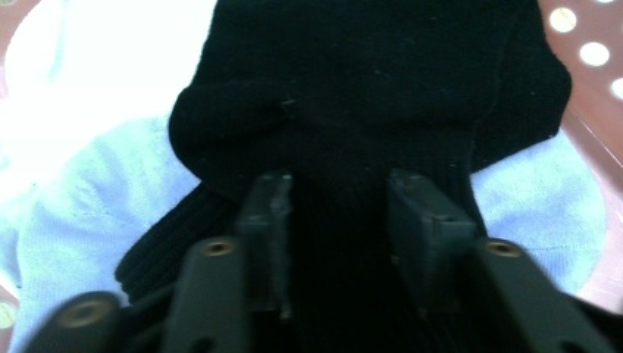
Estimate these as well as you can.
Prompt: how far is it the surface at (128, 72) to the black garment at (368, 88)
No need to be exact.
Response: About 98 mm.

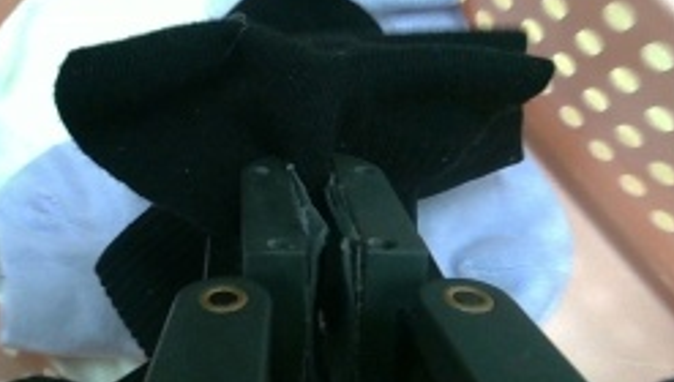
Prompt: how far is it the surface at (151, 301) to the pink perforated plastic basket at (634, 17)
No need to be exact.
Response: About 156 mm.

